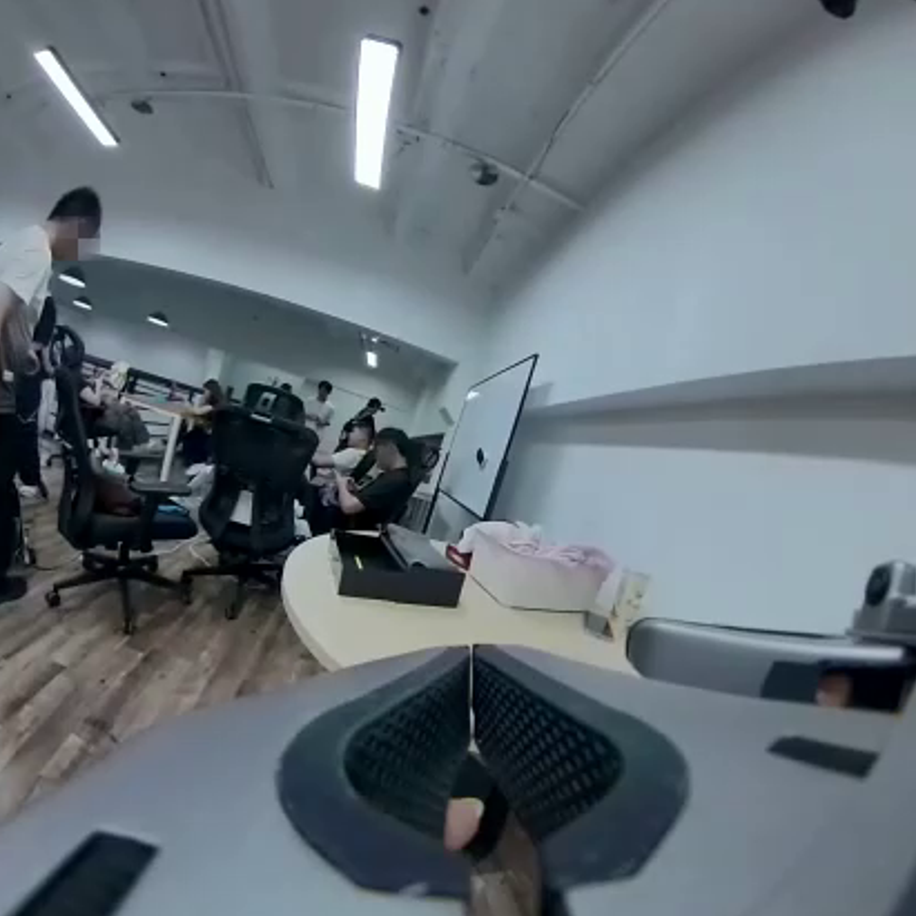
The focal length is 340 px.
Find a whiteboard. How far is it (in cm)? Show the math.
Position in the image: (493, 404)
Edges: (461, 507), (503, 371)
Apparent size = √((503 - 461)² + (507 - 371)²) = 142 px
Real size ≈ 87.8 cm
Distance = focal length × real size / apparent size = 340 × 87.8 / 142 = 210.2 cm
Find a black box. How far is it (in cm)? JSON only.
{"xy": [400, 576], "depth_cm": 62.0}
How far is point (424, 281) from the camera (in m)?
3.275
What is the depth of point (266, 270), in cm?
289.1
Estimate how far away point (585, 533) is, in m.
1.310
